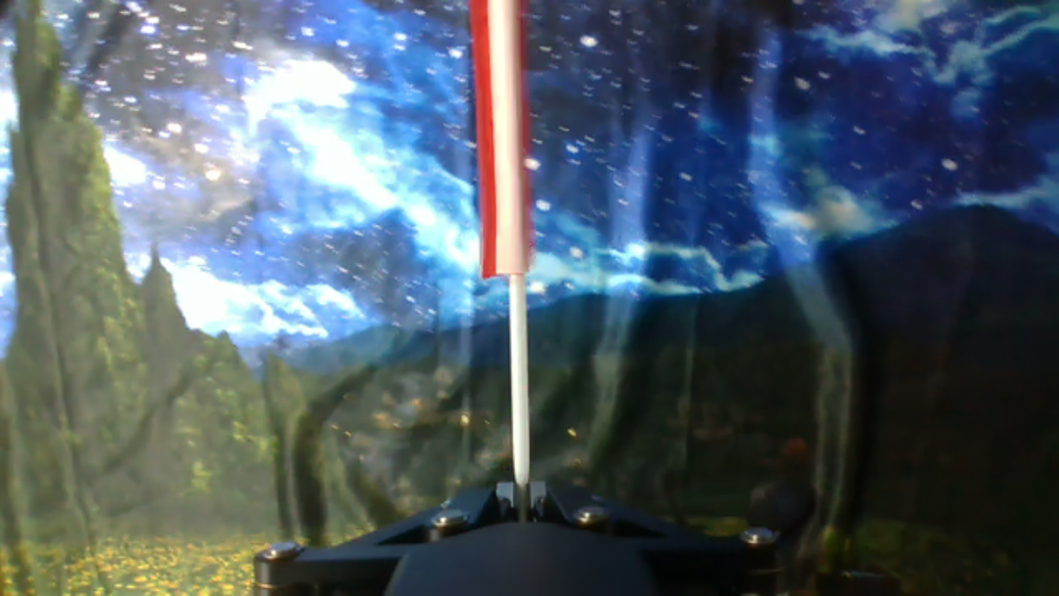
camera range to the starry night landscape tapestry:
65.1 centimeters
